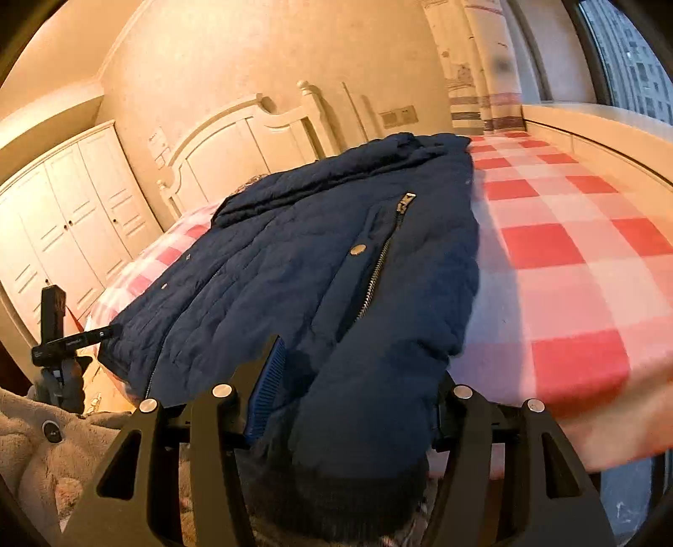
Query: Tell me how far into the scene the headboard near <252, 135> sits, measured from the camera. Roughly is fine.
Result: 127 cm
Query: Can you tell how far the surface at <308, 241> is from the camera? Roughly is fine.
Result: 23 cm
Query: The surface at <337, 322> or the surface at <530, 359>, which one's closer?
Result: the surface at <530, 359>
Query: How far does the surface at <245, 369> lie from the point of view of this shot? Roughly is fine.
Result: 9 cm
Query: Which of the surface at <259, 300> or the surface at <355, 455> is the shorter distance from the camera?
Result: the surface at <355, 455>
